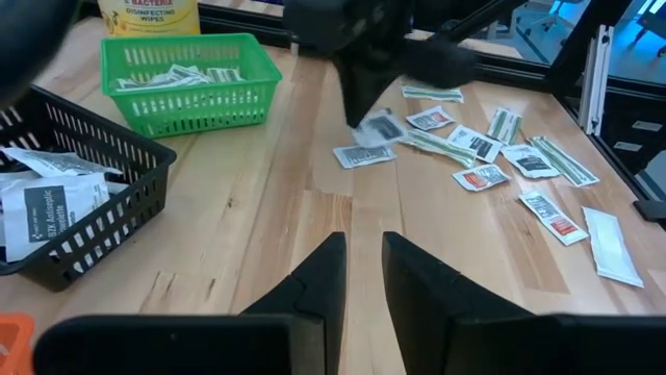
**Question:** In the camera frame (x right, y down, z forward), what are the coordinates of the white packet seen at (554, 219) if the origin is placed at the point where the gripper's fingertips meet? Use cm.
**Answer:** (20.2, 0.9, 21.5)

